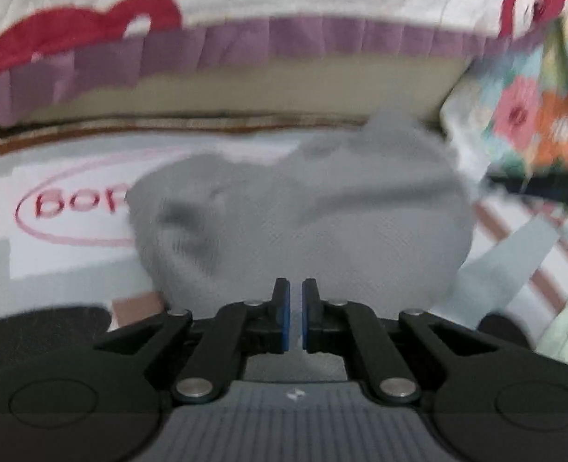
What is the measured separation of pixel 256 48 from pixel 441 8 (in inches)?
10.65

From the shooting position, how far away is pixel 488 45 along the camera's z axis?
42.1cm

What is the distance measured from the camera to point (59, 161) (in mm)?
240

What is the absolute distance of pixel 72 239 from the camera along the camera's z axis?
20.0 centimetres

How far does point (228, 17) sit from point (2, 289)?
282mm

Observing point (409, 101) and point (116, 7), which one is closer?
point (116, 7)

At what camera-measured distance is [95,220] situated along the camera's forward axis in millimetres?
218

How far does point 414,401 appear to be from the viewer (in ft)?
0.188

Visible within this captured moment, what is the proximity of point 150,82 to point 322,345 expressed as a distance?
0.956 ft

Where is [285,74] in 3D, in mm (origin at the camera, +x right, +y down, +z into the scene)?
(1, -175, 362)

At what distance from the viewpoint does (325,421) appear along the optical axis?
0.054 metres

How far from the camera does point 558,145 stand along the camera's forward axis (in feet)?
1.830

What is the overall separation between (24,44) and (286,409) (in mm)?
304

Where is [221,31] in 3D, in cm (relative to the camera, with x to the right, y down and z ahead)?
(-5.9, -18.0, 27.4)

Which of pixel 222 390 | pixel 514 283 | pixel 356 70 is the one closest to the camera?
pixel 222 390

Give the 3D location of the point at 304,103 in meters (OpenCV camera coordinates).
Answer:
(0.025, -0.160, 0.414)

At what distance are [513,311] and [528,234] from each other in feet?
0.710

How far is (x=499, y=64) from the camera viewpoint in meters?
0.494

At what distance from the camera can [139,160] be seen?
0.275 meters

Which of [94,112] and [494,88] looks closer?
[94,112]

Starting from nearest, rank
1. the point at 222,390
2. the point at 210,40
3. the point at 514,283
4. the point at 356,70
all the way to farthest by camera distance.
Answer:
1. the point at 222,390
2. the point at 210,40
3. the point at 514,283
4. the point at 356,70

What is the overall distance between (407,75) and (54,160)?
1.561 feet

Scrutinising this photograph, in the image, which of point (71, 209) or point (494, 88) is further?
point (494, 88)
